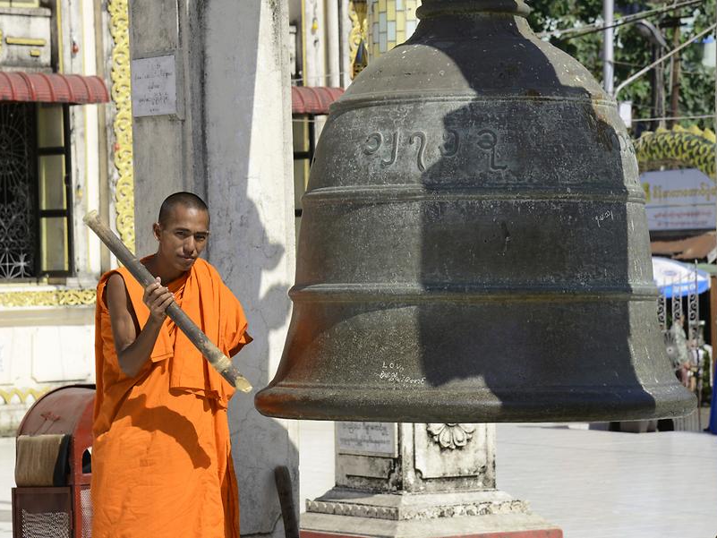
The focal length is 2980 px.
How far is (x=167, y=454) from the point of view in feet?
31.0

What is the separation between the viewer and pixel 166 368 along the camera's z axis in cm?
935

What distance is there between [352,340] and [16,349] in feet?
76.9

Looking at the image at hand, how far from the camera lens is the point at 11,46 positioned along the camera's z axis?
2887 centimetres

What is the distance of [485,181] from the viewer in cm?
521

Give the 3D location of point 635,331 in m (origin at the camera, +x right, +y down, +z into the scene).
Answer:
(0.51, 0.12, 5.47)

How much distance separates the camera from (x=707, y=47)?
7326 centimetres

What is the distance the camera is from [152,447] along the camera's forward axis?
943 centimetres

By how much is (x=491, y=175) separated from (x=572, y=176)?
0.15 m

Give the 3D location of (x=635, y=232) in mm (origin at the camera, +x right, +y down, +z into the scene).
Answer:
(519, -69, 5580)

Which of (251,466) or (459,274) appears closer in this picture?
(459,274)

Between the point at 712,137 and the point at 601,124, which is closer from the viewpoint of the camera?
the point at 601,124

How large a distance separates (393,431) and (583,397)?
9.62m

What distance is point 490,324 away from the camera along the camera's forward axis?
17.0 ft

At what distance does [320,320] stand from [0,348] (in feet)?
75.8

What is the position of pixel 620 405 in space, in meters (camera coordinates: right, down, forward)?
(0.46, 0.24, 5.16)

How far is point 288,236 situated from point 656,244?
119 feet

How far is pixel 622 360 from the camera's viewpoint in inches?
211

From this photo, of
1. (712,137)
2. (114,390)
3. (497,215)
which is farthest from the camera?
(712,137)

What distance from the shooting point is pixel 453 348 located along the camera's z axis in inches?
205

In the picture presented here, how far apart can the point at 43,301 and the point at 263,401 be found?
2375cm

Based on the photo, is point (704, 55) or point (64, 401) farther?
point (704, 55)

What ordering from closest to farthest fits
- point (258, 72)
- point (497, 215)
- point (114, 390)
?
point (497, 215) → point (114, 390) → point (258, 72)
